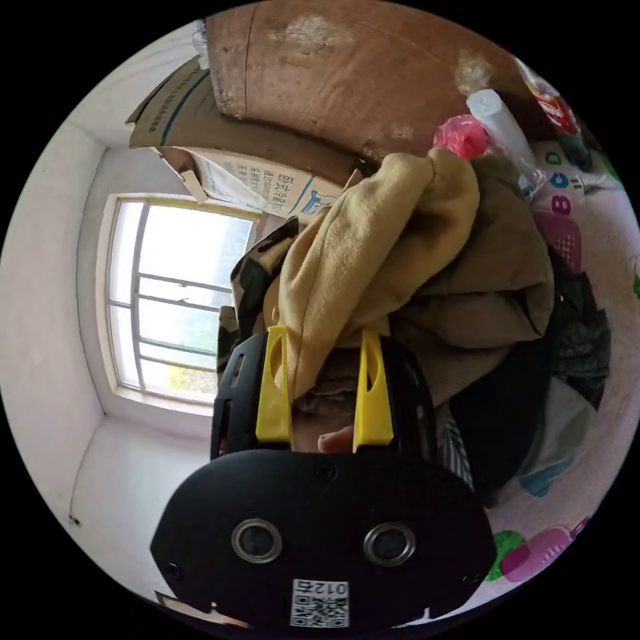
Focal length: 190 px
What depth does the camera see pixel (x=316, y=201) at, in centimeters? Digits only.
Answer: 79.3
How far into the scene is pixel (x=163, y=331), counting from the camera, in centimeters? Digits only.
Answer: 187.6
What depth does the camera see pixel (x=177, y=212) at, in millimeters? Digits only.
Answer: 1488
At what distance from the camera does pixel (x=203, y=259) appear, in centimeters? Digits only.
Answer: 181.0
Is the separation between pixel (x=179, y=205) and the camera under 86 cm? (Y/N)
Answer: N.
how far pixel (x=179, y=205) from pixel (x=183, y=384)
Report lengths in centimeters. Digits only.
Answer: 232.4
